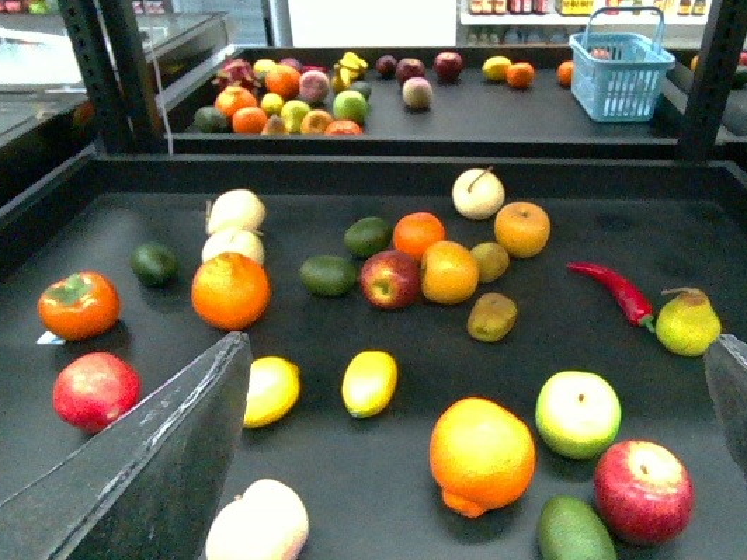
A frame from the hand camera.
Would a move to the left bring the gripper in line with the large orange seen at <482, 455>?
No
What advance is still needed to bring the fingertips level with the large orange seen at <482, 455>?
24.6 cm
